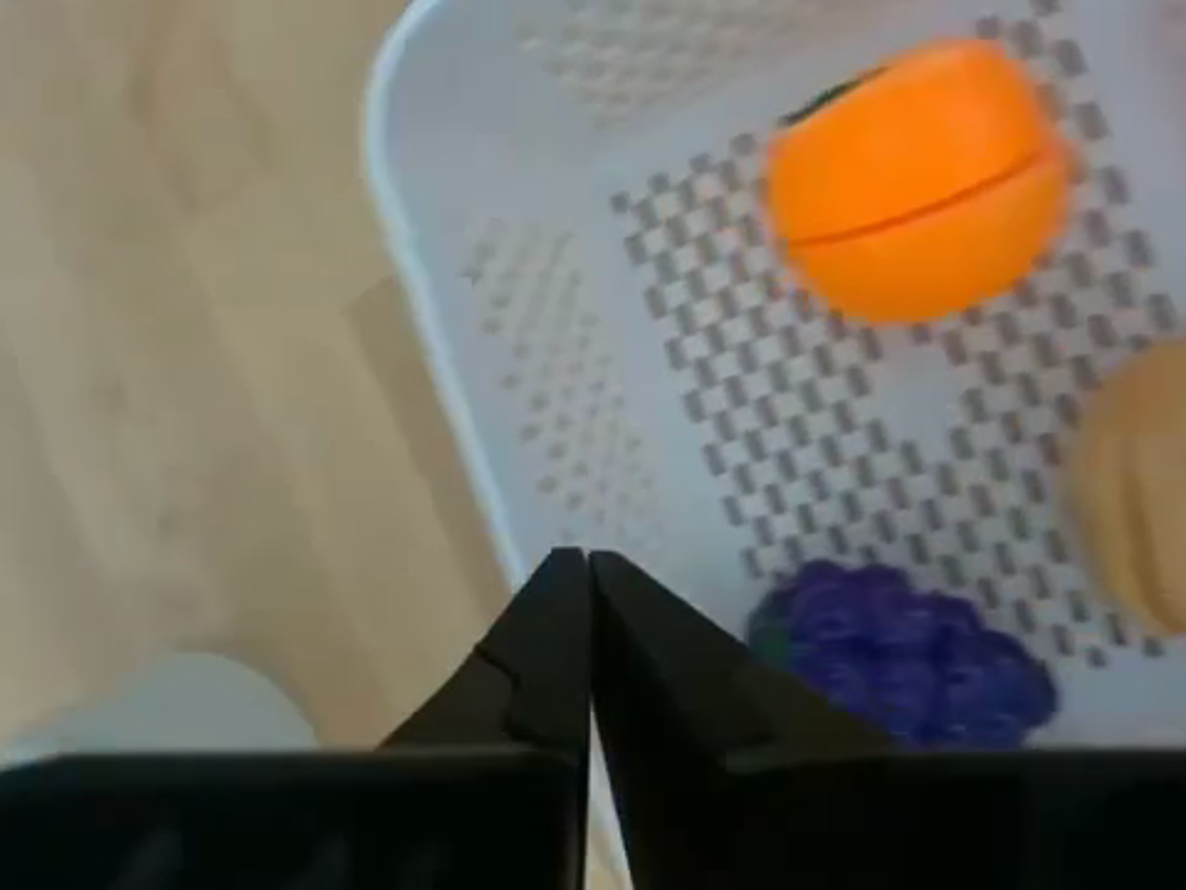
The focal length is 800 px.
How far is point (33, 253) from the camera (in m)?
0.27
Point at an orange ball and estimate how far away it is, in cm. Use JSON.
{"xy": [920, 179], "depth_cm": 13.4}
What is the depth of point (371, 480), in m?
0.24
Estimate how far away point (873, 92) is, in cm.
13.5
